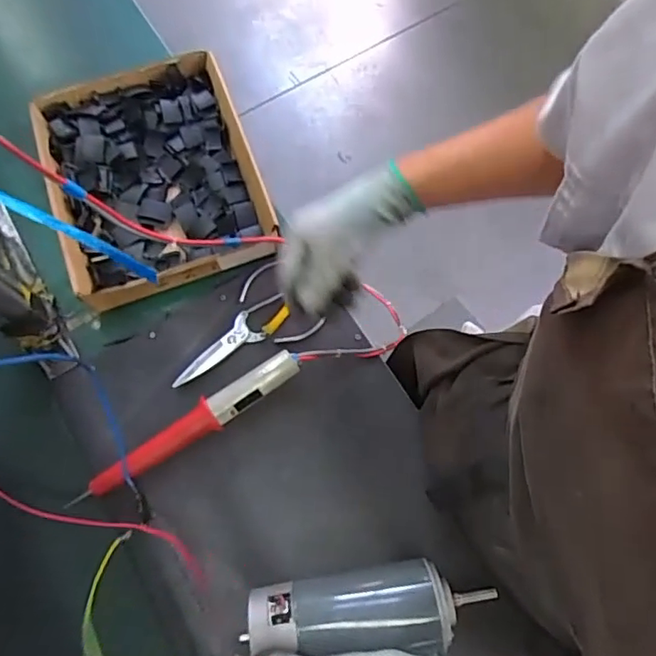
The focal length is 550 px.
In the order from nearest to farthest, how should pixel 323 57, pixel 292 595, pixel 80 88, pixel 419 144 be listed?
pixel 292 595 < pixel 80 88 < pixel 419 144 < pixel 323 57

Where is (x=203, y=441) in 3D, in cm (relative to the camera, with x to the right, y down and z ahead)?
(-13.6, 12.5, 59.9)

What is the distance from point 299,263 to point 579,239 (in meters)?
0.259

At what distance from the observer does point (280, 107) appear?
1.812 metres

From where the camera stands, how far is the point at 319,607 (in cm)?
51.9

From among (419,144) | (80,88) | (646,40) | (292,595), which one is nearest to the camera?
(646,40)

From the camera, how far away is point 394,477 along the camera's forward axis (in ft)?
1.923

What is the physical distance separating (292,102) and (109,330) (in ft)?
4.553

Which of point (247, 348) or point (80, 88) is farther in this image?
point (80, 88)

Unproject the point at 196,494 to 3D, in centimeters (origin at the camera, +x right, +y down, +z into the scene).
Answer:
(-14.1, 17.9, 58.4)

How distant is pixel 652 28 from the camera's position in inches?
7.61

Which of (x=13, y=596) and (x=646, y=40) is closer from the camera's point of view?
(x=646, y=40)

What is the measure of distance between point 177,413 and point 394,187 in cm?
35.1

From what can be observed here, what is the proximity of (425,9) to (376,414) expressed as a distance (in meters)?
1.914

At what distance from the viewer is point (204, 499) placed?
58.3cm

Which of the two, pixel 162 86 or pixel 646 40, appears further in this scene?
pixel 162 86

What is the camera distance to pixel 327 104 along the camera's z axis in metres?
1.802

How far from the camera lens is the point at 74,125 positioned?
72.2 centimetres

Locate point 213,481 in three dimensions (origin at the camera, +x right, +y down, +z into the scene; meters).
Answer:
(-0.123, 0.165, 0.589)

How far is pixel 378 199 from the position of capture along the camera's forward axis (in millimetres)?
445

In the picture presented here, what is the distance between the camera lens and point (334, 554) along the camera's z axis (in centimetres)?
56.1

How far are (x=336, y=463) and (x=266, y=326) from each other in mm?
182

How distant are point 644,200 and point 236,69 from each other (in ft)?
6.374
